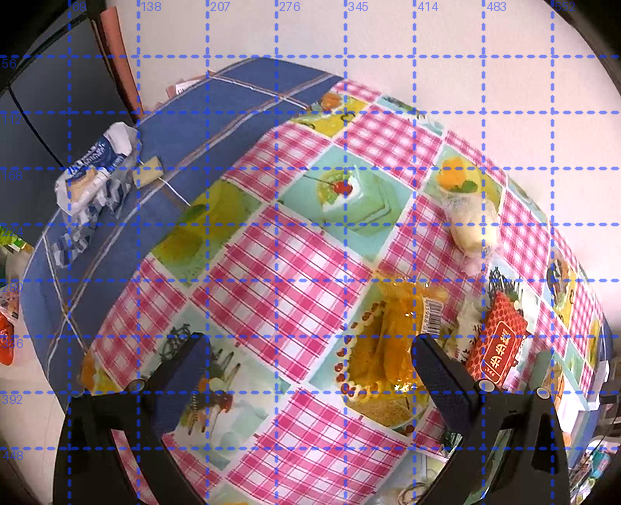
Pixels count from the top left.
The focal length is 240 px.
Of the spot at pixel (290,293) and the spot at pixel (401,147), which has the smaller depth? The spot at pixel (290,293)
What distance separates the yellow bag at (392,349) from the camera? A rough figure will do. 0.16m
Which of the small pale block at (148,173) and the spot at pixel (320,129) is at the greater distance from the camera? The spot at pixel (320,129)
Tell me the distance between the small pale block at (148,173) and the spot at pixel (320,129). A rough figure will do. 0.23m
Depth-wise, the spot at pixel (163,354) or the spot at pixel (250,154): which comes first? The spot at pixel (163,354)
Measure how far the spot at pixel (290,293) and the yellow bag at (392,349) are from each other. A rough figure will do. 0.10m
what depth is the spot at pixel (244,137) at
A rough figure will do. 0.26m
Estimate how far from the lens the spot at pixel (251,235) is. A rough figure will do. 0.22m
